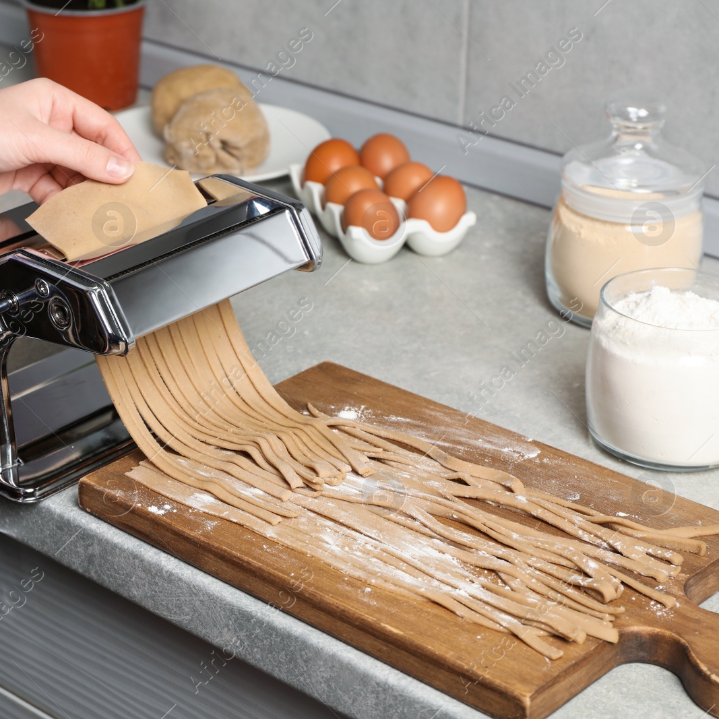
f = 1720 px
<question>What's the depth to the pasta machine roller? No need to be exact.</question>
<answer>approx. 92 cm</answer>
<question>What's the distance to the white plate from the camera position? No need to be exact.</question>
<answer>approx. 146 cm</answer>
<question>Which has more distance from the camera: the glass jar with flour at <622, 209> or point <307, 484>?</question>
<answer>the glass jar with flour at <622, 209></answer>
